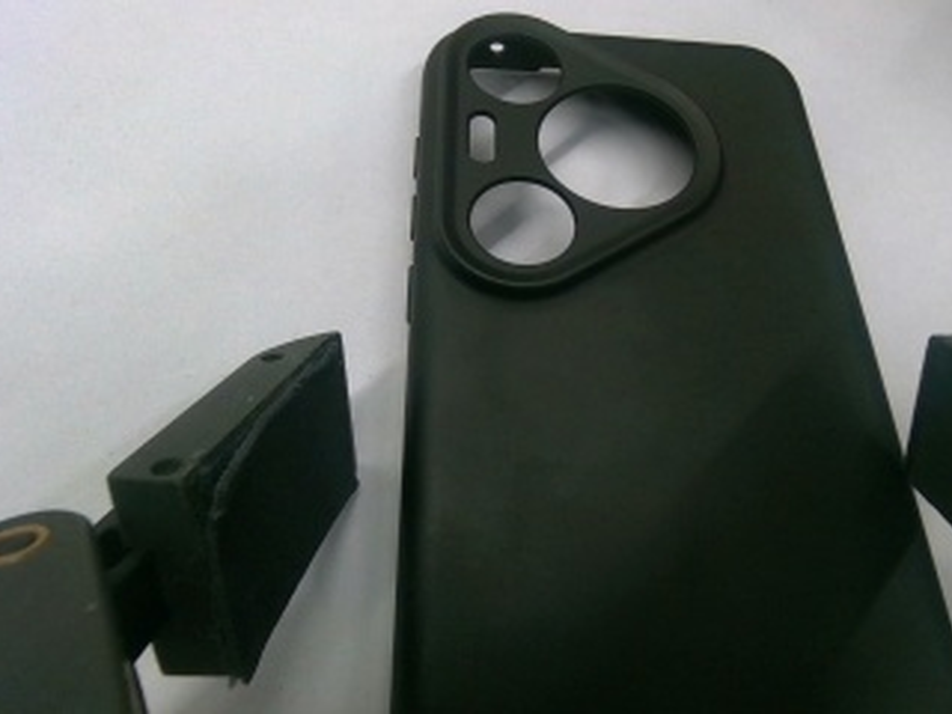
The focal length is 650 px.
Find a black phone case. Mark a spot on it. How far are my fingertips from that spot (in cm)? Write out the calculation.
Where the fingertips would meet: pixel (620, 368), depth ≈ 11.2 cm
Black phone case: pixel (664, 557), depth ≈ 8.8 cm
Forward = object depth - fingertip depth = 8.8 - 11.2 = -2.4 cm
Right of the fingertips ≈ 0.4 cm
Down from the fingertips ≈ 2.5 cm
Total distance = sqrt(forward^2 + right^2 + down^2) = sqrt((-2.4)^2 + 0.4^2 + 2.5^2) = 3.5 cm
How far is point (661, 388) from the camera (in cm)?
9.9
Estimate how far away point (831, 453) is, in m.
0.098
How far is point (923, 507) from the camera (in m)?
0.099
